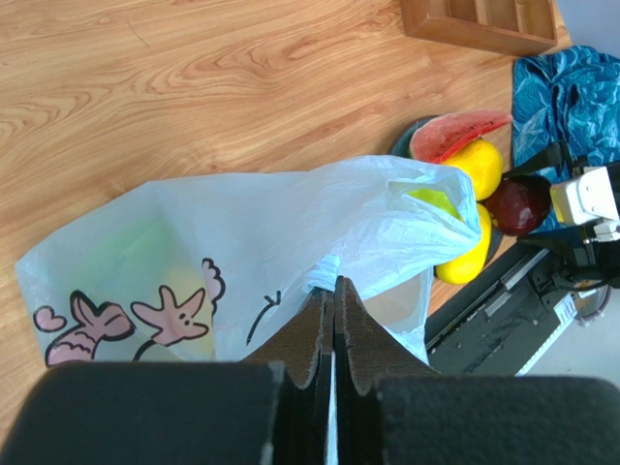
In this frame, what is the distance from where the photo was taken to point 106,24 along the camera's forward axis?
1.319 feet

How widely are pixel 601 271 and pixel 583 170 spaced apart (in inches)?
9.63

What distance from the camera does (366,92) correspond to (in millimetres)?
516

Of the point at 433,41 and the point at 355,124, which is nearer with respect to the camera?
the point at 355,124

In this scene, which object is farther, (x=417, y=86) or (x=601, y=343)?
(x=601, y=343)

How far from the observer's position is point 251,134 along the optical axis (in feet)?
1.476

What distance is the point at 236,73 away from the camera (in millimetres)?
450

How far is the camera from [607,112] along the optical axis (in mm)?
706

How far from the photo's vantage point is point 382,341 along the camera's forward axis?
90mm

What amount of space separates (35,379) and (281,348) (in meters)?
0.358

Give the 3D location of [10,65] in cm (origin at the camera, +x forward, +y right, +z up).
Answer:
(36.9, -25.2, 14.1)

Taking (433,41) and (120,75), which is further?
(433,41)

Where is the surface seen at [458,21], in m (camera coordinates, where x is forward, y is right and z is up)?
(0.528, 0.193, 0.273)

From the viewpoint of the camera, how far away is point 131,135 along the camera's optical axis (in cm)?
40.2

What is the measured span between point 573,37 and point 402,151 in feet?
1.708

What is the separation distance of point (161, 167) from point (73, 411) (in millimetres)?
404

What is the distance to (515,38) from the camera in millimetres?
580

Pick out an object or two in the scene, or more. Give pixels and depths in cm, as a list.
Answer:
- watermelon slice [455,131]: 43.9 cm
